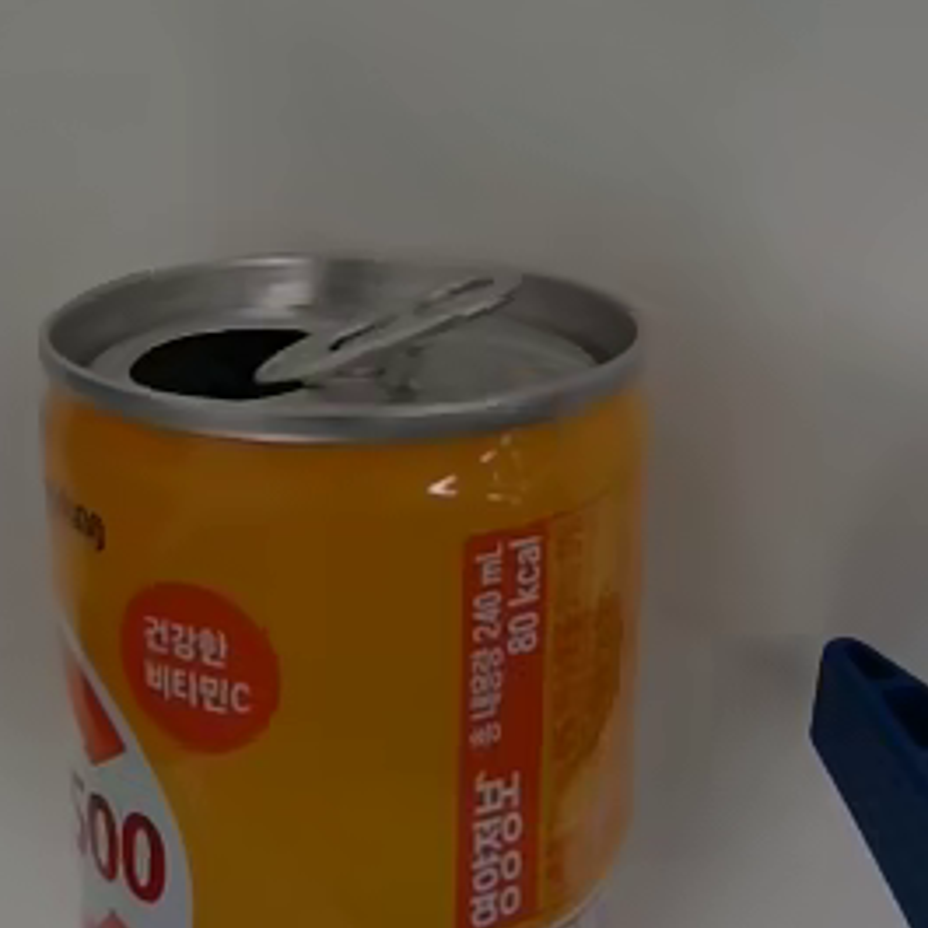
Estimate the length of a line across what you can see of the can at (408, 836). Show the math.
True size: about 4.6 cm
Endpoints: (78, 836), (618, 836)
Size in pixels = 618 - 78 = 540 px
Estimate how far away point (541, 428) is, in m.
0.100
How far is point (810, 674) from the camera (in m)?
0.144
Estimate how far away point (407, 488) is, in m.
0.097
